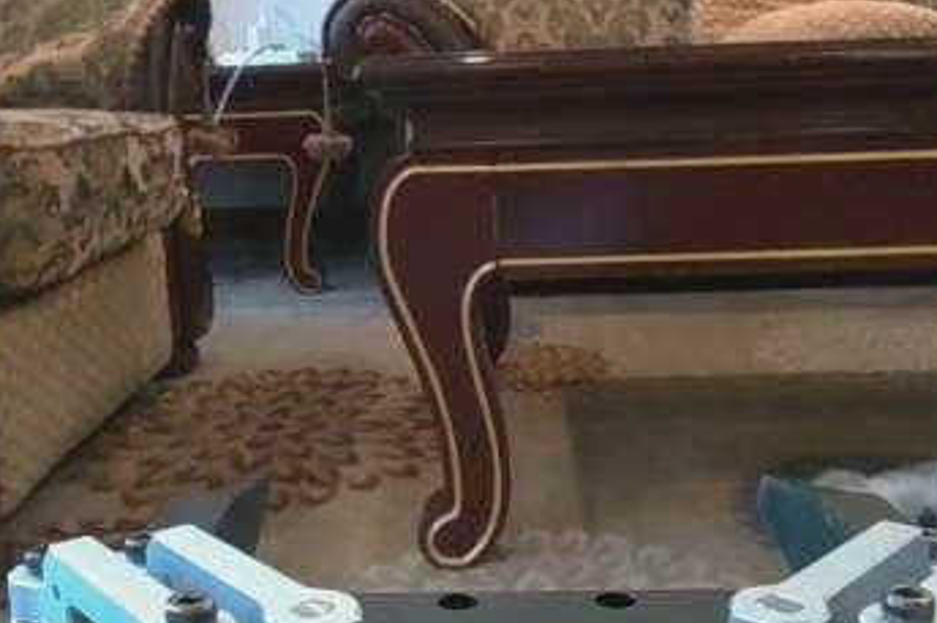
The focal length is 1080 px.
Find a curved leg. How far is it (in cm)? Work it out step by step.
Location: (442, 287)
Edges: (427, 175), (476, 561)
Span in the image = sqrt((476 - 427)^2 + (561 - 175)^2) = 389 px
Actual span ≈ 39.8 cm
Distance = focal length * actual span / span in the image = 1080 * 39.8 / 389 = 110.5 cm
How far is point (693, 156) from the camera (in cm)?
100.4
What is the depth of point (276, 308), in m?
2.262
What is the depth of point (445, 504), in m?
1.094
